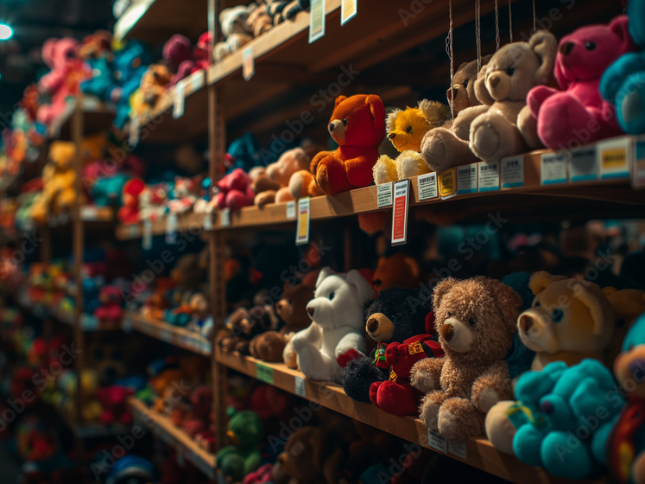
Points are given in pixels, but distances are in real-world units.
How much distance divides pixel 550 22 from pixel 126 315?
246 centimetres

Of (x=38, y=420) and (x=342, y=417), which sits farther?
(x=38, y=420)

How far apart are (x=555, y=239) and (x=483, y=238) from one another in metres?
0.45

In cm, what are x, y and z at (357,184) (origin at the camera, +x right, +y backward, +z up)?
(8, -128, 12)

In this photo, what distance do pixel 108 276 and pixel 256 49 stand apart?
2.17 meters

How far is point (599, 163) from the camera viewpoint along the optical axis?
2.34 feet

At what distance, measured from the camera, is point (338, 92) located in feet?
6.23

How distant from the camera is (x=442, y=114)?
1.17m

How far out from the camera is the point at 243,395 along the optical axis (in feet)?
6.92

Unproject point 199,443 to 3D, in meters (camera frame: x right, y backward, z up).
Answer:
(-0.44, -2.19, -0.72)

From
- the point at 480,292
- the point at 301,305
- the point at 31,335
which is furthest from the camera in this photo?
the point at 31,335

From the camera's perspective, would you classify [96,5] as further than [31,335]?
No

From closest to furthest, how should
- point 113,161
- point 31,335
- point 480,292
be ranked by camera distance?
point 480,292, point 113,161, point 31,335

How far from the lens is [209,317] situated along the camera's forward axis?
220cm

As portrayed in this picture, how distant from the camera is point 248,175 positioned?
1.91 m

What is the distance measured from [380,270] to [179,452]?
4.15 ft

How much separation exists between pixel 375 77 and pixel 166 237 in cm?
169

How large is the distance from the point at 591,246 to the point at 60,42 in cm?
340

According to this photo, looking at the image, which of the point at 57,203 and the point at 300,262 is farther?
the point at 57,203

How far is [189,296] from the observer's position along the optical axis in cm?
255

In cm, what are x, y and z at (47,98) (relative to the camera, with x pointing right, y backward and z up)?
(-178, -401, 93)

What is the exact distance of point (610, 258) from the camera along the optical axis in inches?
69.4

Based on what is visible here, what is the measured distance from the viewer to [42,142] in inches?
158
